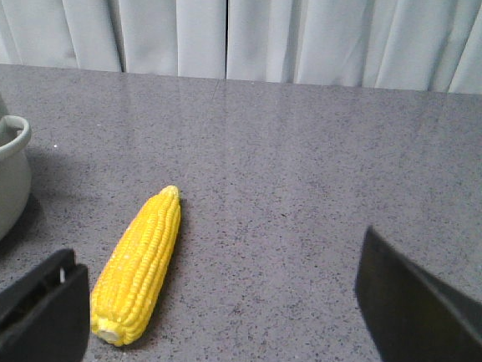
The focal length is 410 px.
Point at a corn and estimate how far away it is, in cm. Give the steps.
Pixel: (140, 264)
Opposite edges: (113, 253), (166, 274)
Span in the image = √((166 − 113)² + (274 − 253)²) = 57 px
Actual span ≈ 5.0 cm
Distance = focal length × actual span ÷ span in the image = 410 × 5.0 ÷ 57 = 36.0 cm
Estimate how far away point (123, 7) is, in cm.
71.5
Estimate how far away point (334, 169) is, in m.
0.528
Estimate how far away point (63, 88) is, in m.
0.723
